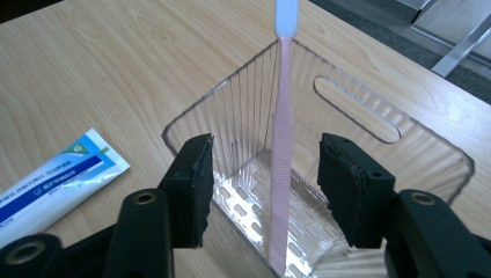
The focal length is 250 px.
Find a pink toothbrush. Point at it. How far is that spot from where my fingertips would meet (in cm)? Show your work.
Where the fingertips would meet: pixel (264, 158), depth ≈ 11.2 cm
Pink toothbrush: pixel (280, 156), depth ≈ 13.8 cm
Ahead = object depth - fingertip depth = 13.8 - 11.2 = 2.6 cm
Right of the fingertips ≈ 1.1 cm
Down from the fingertips ≈ 0.1 cm
Total distance = √(ahead² + right² + down²) = √(2.6² + 1.1² + 0.1²) = 2.8 cm
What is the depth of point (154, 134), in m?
0.245
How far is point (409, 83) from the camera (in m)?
0.278
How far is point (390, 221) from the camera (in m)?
0.072
